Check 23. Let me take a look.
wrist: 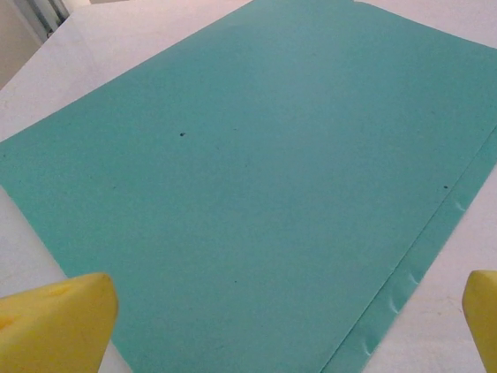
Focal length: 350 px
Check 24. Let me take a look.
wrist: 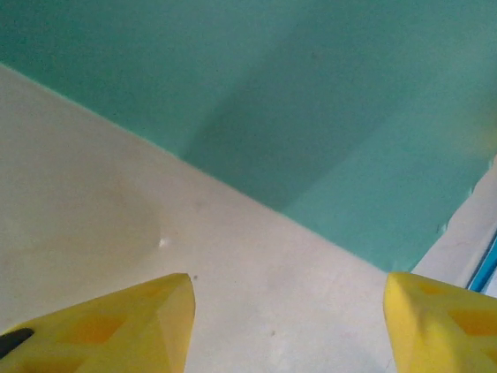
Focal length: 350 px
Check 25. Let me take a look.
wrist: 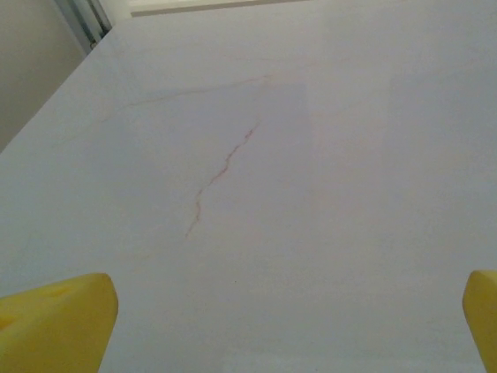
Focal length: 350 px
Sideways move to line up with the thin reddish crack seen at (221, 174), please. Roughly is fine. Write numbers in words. four centimetres left
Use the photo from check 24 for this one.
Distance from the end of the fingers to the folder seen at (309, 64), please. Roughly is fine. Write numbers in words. six centimetres
